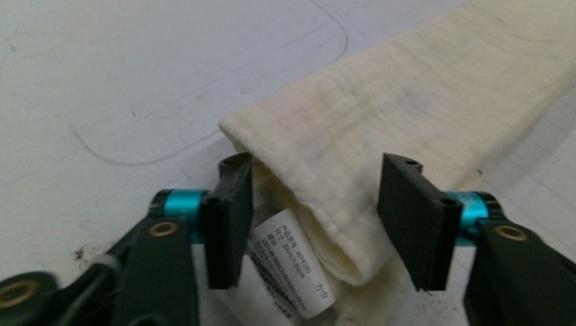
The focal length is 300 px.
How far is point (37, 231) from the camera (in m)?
0.10
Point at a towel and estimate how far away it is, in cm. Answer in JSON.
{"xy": [432, 98], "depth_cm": 12.8}
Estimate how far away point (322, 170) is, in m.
0.10
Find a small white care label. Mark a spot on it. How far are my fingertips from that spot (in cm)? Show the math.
Where the fingertips would meet: at (313, 182), depth: about 11.4 cm
Small white care label: at (280, 247), depth: about 8.2 cm
Ahead = object depth - fingertip depth = 8.2 - 11.4 = -3.2 cm
Right of the fingertips: about -1.2 cm
Down from the fingertips: about 1.6 cm
Distance = sqrt(ahead^2 + right^2 + down^2) = sqrt((-3.2)^2 + (-1.2)^2 + 1.6^2) = 3.8 cm
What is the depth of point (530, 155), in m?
0.14
